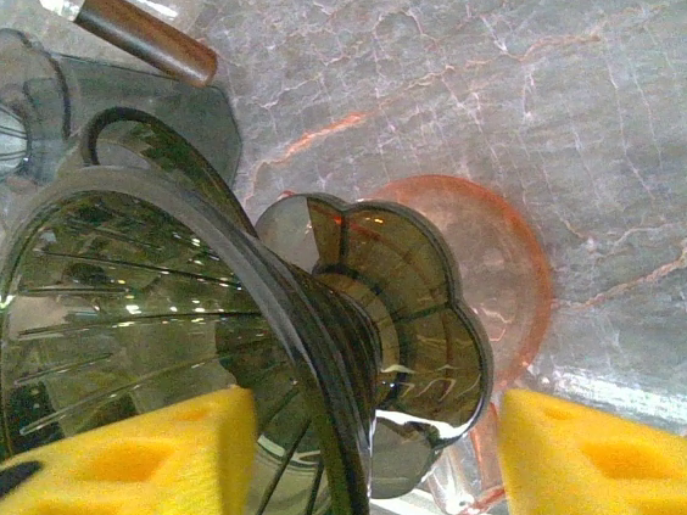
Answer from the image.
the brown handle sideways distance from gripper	11.8 cm to the left
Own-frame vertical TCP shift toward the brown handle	Up
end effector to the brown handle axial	16.5 cm
